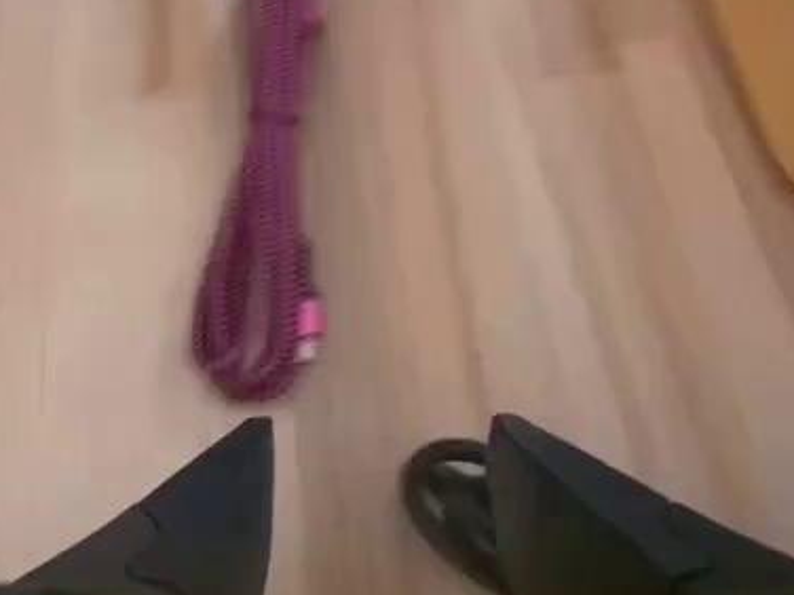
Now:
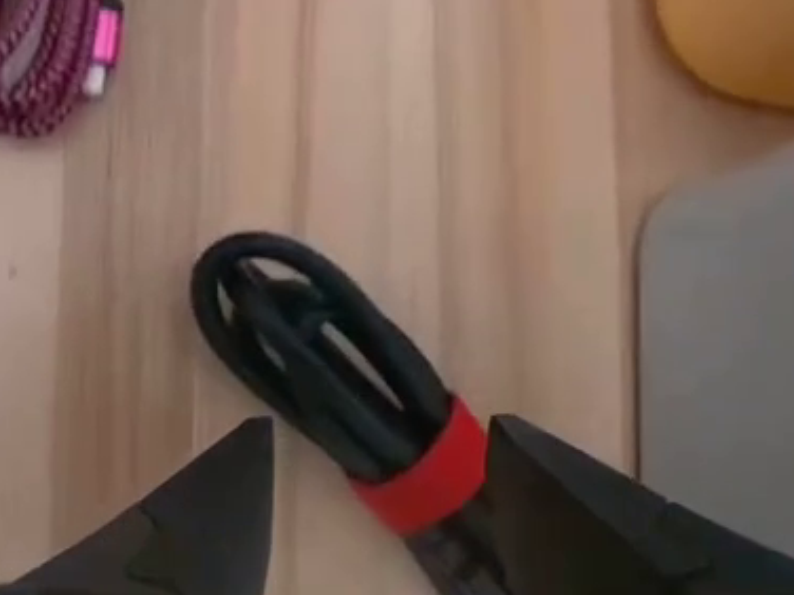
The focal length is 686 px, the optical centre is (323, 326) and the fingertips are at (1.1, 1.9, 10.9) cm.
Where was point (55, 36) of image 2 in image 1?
[275, 328]
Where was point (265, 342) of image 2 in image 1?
[474, 534]
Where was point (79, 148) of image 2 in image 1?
[304, 401]
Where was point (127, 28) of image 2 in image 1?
[329, 308]
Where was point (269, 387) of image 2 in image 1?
[480, 571]
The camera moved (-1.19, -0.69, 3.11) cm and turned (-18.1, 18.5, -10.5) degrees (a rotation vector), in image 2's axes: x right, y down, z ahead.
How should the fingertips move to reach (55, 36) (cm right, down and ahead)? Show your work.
In image 1: (275, 328)
Lens distortion: small
With the camera's turn undone = (275, 328) rotated by (18.1, -18.5, 10.5) degrees = (51, 61)
Parallax in y = 61 - 36 = 25 px
Pixels from centre = 61 - 326 = -265 px
Depth = (focal length × move down - pixels from centre × move ahead) / parallax = (686 × (-0.69) - (-265) × 3.11) / 25 = (-473.34 - (-824.15)) / 25 = 350.81 / 25 = 14.0 cm
Right of the camera = (x - centre x) × depth / focal length = (55 - 323) × 14.0 / 686 = -5.5 cm
Down from the camera = (y - centre y) × depth / focal length = (36 - 326) × 14.0 / 686 = -5.9 cm
Offset = (right, down, depth) - fingertips = (-5.5, -5.9, 14.0) - (1.1, 1.9, 10.9) = (-6.6, -7.8, 3.1) cm
Between the fingers? no
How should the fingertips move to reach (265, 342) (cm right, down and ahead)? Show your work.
In image 1: (474, 534)
Lens distortion: small
With the camera's turn undone = (474, 534) rotated by (18.1, -18.5, 10.5) degrees = (229, 312)
Parallax in x = 229 - 265 = -36 px
Pixels from centre = 229 - 323 = -94 px
Depth = (focal length × move right - pixels from centre × move ahead) / parallax = (686 × (-1.19) - (-94) × 3.11) / (-36) = (-816.34 - (-292.34)) / (-36) = -524 / (-36) = 14.6 cm
Right of the camera = (x - centre x) × depth / focal length = (265 - 323) × 14.6 / 686 = -1.2 cm
Down from the camera = (y - centre y) × depth / focal length = (342 - 326) × 14.6 / 686 = 0.3 cm
Offset = (right, down, depth) - fingertips = (-1.2, 0.3, 14.6) - (1.1, 1.9, 10.9) = (-2.3, -1.6, 3.7) cm
Between the fingers? no
